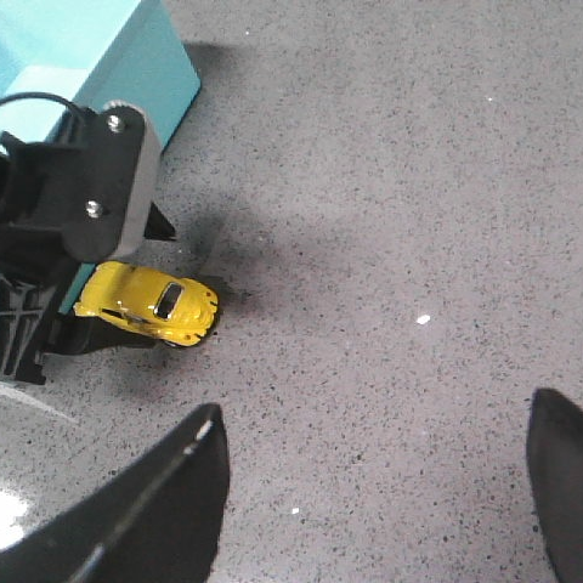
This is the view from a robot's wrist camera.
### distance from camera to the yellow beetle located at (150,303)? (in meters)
It's 0.395 m away.

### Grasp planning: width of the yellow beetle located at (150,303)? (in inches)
1.7 in or so.

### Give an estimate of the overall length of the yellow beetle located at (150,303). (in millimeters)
I'd guess 97 mm.

